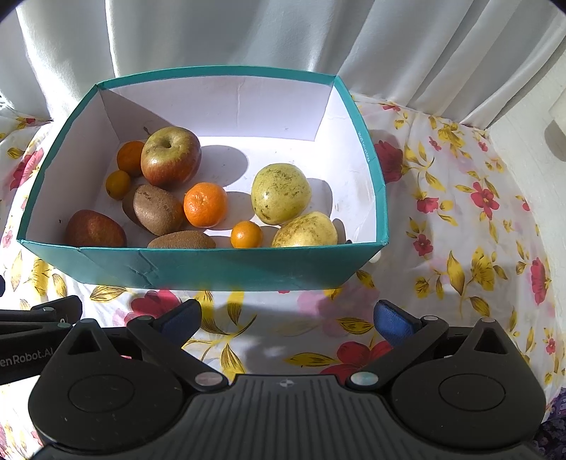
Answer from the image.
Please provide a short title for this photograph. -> Produce in an Open Box
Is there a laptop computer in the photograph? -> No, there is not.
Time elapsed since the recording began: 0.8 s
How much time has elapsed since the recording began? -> The elapsed time is 0.8 s.
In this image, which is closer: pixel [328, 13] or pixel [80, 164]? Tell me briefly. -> Should be pixel [80, 164].
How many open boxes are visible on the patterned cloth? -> There is one open box on the cloth.
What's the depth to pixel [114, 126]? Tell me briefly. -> Pixel [114, 126] sits about 10.5 inches away.
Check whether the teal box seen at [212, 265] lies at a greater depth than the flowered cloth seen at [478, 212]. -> No
